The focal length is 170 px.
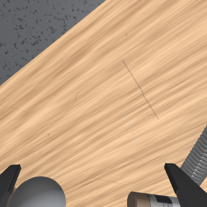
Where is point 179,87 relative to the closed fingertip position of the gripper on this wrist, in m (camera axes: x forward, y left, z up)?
(-0.014, -0.052, 0.052)

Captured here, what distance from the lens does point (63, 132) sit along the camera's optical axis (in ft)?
0.375

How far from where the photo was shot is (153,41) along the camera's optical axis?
90 millimetres

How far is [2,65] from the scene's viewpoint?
88 mm

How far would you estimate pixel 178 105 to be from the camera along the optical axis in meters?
0.113

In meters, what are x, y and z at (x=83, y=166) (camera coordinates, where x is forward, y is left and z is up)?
(0.134, 0.015, -0.049)

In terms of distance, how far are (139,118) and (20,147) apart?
0.272 ft

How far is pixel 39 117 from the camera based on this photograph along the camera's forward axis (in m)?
0.107

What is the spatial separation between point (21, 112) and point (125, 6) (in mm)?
81

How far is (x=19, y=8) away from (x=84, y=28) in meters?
0.031

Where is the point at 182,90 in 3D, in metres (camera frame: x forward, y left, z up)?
(0.107, -0.047, 0.008)

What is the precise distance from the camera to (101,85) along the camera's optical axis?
100 millimetres

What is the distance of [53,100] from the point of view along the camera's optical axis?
102mm

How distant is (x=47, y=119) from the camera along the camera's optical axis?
0.108 m

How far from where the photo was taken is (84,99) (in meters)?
0.103

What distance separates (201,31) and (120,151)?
0.088 m

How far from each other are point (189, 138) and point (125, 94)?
6.1 centimetres

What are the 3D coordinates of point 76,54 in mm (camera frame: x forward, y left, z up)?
(90, 14, 25)

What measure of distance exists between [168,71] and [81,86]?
4.9cm
